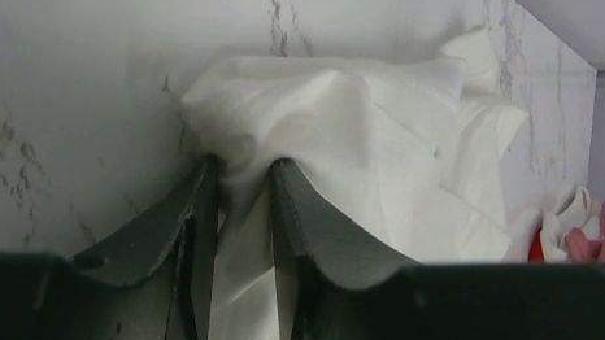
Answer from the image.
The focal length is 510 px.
<question>Is the white cloth at <400, 143> right of the gripper or left of it?</question>
<answer>right</answer>
<question>How far is the white cloth at <400, 143> in front of your fingers, counting only the direction they point? No need to be exact.</question>
<answer>around 5 centimeters</answer>
